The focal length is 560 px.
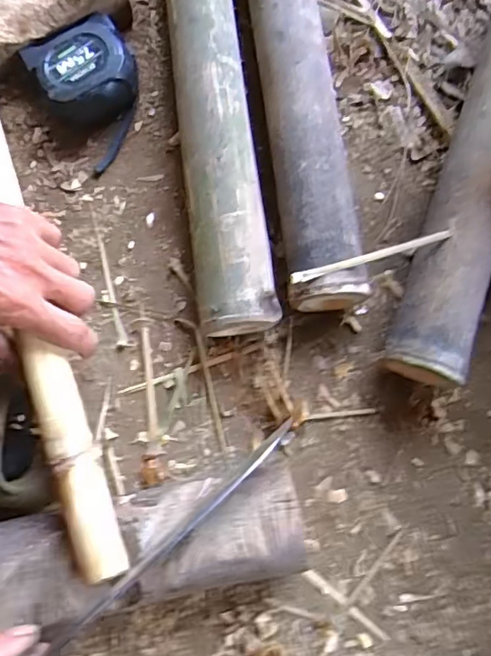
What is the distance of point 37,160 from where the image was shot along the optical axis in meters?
0.484

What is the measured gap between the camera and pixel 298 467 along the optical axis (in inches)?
17.04

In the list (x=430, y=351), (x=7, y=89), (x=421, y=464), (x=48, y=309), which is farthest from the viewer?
(x=7, y=89)

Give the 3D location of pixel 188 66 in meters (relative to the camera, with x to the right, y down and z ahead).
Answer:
(-0.045, -0.206, 0.431)

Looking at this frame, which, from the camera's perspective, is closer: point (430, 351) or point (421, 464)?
point (430, 351)

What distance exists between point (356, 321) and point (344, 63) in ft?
0.783

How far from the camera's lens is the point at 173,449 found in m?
0.433

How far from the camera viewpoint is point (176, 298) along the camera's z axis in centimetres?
45.2

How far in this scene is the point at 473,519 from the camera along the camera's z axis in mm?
428

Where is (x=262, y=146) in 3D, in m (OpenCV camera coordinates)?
(0.015, -0.159, 0.480)

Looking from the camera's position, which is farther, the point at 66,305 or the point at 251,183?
the point at 251,183

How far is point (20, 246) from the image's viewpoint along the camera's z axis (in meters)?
0.350

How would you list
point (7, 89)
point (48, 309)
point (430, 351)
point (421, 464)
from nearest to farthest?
point (48, 309)
point (430, 351)
point (421, 464)
point (7, 89)

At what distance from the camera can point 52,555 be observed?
0.376 meters

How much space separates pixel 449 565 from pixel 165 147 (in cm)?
40.4

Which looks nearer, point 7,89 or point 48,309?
point 48,309

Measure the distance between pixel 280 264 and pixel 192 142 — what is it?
123mm

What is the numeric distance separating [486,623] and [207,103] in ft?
1.430

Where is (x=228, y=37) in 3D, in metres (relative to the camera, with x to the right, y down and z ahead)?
(-0.014, -0.235, 0.443)

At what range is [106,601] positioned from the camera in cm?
37.1

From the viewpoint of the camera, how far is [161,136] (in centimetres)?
48.2

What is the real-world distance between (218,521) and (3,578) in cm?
14.1

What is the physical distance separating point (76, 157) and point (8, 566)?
12.74 inches
